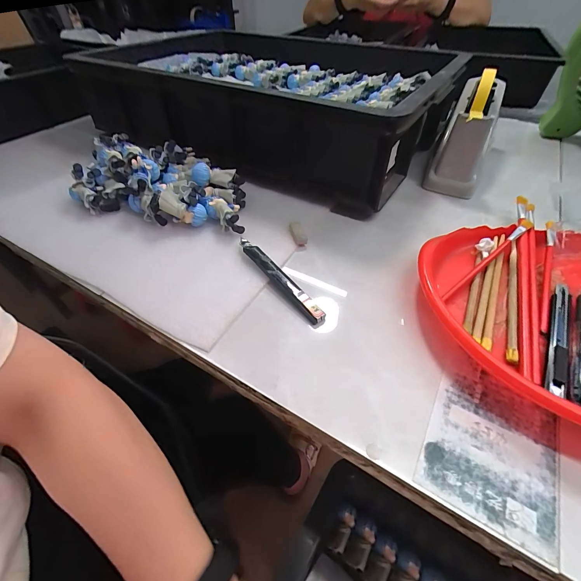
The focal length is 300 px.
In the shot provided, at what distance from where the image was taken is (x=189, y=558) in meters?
0.217

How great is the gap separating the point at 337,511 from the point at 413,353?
258 millimetres

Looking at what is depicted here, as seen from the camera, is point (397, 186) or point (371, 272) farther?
point (397, 186)

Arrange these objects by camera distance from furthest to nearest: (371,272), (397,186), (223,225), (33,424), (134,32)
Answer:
(134,32)
(397,186)
(223,225)
(371,272)
(33,424)

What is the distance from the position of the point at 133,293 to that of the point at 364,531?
0.388 metres

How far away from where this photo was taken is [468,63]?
1.661ft

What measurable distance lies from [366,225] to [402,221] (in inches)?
1.89

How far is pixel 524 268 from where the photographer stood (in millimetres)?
312

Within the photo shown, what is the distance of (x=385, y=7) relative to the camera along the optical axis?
0.875 metres

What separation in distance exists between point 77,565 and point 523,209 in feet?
2.086

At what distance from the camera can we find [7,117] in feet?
1.741

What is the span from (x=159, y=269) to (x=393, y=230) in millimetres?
279

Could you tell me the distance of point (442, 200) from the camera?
0.433 meters

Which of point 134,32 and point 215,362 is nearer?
point 215,362

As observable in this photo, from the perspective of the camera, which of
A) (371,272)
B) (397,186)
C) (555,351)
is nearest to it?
(555,351)

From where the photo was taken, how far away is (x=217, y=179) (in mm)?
386

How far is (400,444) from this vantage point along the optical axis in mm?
210

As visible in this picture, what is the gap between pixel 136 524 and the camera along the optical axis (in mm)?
214

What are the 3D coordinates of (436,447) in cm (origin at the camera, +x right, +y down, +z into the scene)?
(10.1, 10.9, 20.8)

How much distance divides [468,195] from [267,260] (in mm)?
314

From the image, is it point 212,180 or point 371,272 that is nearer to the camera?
point 371,272

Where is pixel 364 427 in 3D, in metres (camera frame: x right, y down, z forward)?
(0.054, 0.100, 0.219)

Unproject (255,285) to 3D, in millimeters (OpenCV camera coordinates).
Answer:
(-36, -5, 309)
